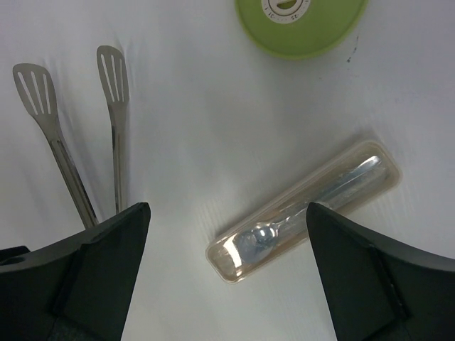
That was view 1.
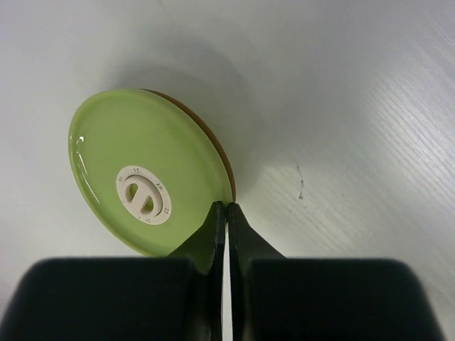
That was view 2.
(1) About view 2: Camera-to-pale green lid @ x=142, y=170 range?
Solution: 16.0 cm
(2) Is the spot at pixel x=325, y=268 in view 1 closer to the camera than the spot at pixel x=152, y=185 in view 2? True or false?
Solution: true
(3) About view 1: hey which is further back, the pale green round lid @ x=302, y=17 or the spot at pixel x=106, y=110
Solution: the spot at pixel x=106, y=110
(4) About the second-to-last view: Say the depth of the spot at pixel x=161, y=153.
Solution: 30.9 cm
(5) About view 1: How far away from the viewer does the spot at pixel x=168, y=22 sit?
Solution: 28.0 cm
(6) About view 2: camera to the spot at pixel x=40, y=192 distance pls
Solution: 27.4 cm
